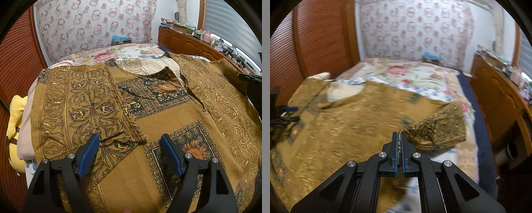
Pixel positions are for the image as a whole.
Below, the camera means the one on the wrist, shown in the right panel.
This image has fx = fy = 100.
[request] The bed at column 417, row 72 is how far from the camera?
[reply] Relative to the camera, the bed at column 417, row 72 sits at a depth of 106.3 cm.
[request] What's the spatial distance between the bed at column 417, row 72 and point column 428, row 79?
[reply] Taking depth into account, the bed at column 417, row 72 and point column 428, row 79 are 20.6 cm apart.
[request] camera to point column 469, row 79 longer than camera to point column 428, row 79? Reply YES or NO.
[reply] YES
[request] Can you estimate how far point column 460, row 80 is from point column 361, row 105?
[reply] The direct distance between point column 361, row 105 and point column 460, row 80 works out to 110.7 cm.
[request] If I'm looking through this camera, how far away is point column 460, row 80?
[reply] The distance between the lens and point column 460, row 80 is 95.3 cm.
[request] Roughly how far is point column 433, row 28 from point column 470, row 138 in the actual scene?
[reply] Between point column 433, row 28 and point column 470, row 138, the distance is 187.2 cm.
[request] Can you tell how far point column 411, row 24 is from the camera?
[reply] Looking through the camera, point column 411, row 24 is about 139.4 cm away.
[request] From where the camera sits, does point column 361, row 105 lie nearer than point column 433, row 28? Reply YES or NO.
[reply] YES
